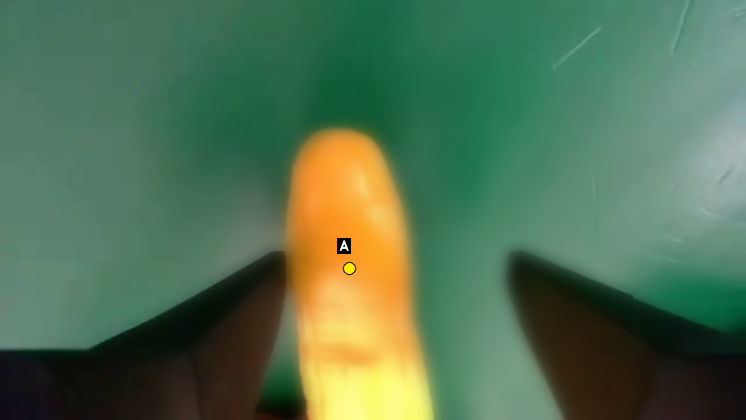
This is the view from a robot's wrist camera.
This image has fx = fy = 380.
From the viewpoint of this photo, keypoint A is 9.5 centimetres away.
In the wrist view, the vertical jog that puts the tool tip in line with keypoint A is 0.8 centimetres up.
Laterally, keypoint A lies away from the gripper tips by 1.6 centimetres left.
